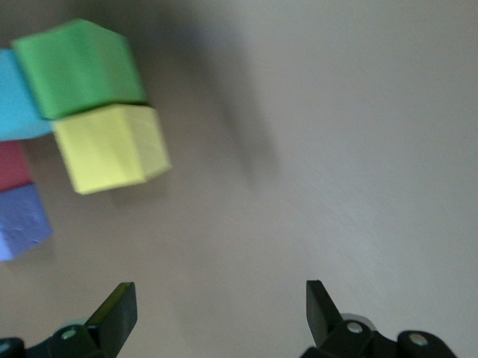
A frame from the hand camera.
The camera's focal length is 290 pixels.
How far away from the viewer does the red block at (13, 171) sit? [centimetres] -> 28.9 centimetres.
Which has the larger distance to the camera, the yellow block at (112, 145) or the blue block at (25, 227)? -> My answer is the blue block.
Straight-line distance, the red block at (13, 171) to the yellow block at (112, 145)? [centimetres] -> Just about 15.0 centimetres.
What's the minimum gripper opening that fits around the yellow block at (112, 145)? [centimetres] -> The yellow block at (112, 145): about 6.2 centimetres.
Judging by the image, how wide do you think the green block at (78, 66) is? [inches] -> Around 2.5 inches, I'd say.
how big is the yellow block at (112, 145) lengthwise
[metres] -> It's about 0.088 metres long.
